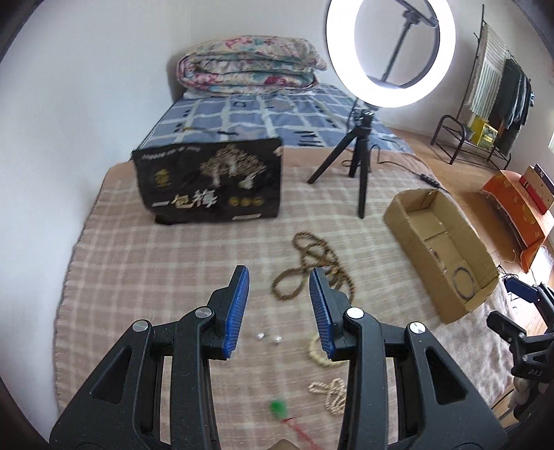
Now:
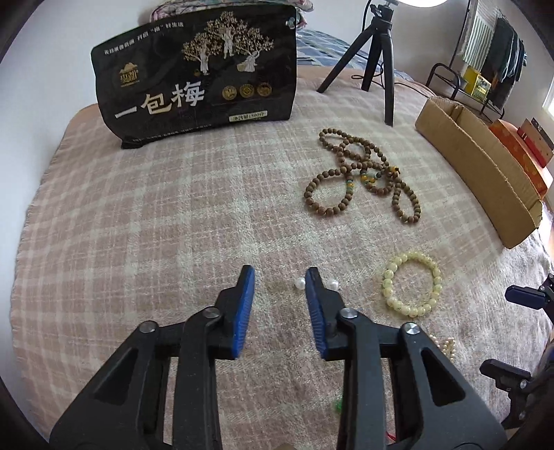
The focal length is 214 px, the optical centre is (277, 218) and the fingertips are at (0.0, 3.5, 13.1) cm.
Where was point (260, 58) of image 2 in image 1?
[255, 178]
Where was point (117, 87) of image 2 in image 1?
[154, 185]
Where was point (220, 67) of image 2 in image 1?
[227, 182]
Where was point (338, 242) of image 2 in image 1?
[287, 315]
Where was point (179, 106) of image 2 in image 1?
[198, 206]
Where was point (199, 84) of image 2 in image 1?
[213, 192]
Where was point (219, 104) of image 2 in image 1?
[226, 208]
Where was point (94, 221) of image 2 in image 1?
[140, 278]
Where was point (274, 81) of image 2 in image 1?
[265, 195]
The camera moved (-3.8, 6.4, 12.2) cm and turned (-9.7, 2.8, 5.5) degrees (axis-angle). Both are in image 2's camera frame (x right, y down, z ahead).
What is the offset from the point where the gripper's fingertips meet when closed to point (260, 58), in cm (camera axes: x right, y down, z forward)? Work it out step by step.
Same point in image 1: (255, 178)
Lens distortion: too large to triangulate
Depth by eye ≈ 18.3 cm
Right of the camera ≈ -1.9 cm
Down from the camera ≈ -17.3 cm
Offset = (right, down, depth) − fingertips = (-1.9, -17.3, 18.3) − (0.0, 3.5, 13.1) = (-1.9, -20.8, 5.2) cm
Between the fingers? no
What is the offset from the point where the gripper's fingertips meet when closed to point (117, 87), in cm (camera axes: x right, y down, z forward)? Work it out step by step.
Same point in image 1: (154, 185)
Lens distortion: too large to triangulate
Depth by eye ≈ 15.3 cm
Right of the camera ≈ -17.9 cm
Down from the camera ≈ -14.6 cm
Offset = (right, down, depth) − fingertips = (-17.9, -14.6, 15.3) − (0.0, 3.5, 13.1) = (-17.9, -18.1, 2.2) cm
Between the fingers? no
